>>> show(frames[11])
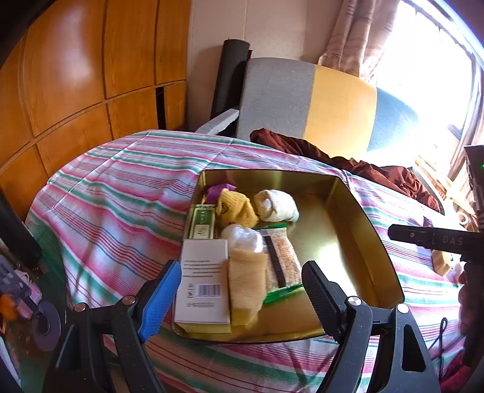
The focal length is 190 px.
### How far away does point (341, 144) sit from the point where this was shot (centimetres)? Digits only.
87.5

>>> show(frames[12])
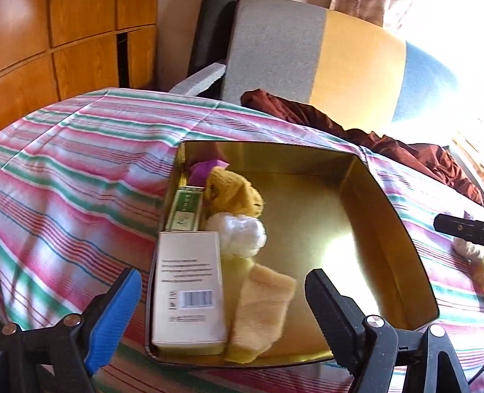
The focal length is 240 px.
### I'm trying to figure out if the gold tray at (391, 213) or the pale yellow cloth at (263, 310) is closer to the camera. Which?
pale yellow cloth

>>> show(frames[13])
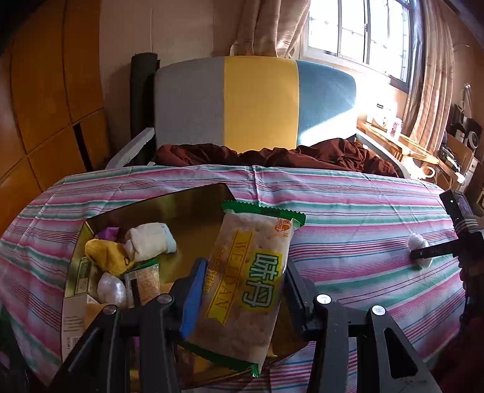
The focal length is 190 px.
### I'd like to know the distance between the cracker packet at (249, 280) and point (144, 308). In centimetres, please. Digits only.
5.5

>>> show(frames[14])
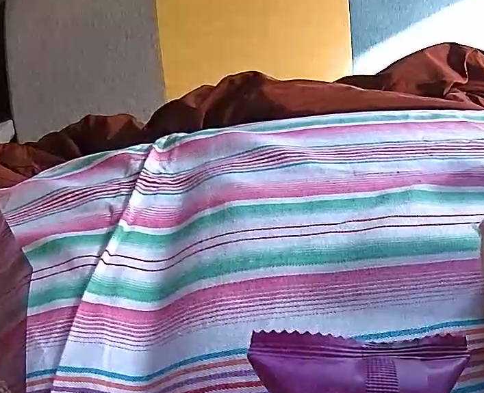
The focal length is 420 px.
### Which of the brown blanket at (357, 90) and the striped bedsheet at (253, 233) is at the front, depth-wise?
striped bedsheet

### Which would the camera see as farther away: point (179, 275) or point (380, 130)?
point (380, 130)

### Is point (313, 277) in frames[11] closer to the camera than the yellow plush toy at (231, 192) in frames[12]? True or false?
true

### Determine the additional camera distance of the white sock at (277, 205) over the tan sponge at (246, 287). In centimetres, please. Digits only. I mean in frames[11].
10.9

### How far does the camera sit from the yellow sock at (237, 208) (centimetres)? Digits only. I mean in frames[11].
25.8

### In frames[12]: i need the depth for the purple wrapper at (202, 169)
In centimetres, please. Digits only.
31.4

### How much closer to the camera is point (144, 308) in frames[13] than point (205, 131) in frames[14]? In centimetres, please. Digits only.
30.2

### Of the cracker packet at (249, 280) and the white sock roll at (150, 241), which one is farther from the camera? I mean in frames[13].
white sock roll

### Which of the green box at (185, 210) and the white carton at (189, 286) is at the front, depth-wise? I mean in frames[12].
white carton

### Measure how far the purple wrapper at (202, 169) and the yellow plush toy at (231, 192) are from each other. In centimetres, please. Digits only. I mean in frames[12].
7.7

